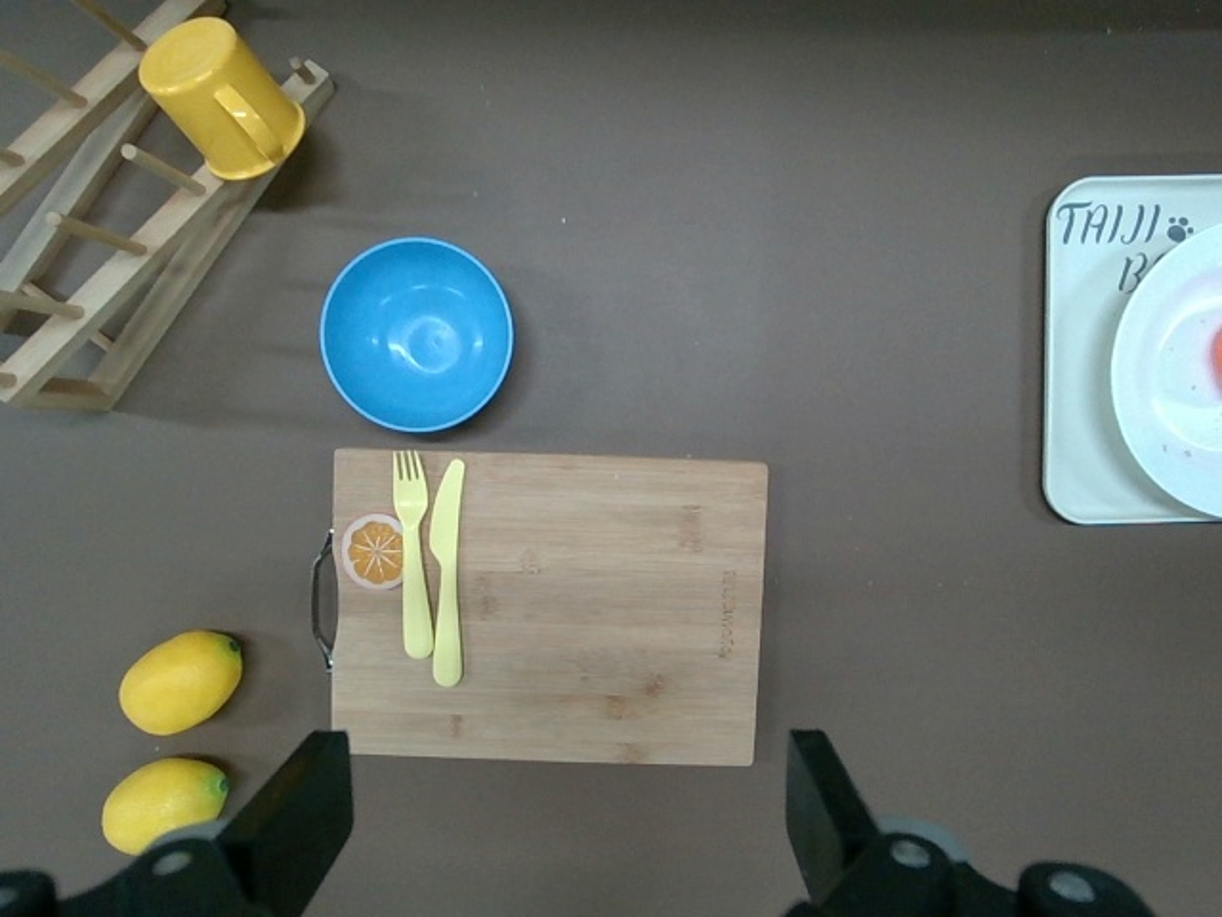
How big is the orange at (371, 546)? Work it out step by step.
Physical size: about 5.6 cm
Endpoints: (371, 514), (371, 587)
Apparent size = 587 - 514 = 73 px
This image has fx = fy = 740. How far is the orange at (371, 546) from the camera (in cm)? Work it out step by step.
Depth = focal length * physical size / apparent size = 740 * 5.6 / 73 = 56.8 cm
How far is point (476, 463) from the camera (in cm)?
56.0
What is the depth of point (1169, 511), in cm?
57.9
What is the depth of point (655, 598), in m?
0.567
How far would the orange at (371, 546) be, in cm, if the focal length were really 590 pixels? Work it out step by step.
Depth = focal length * physical size / apparent size = 590 * 5.6 / 73 = 45.3 cm
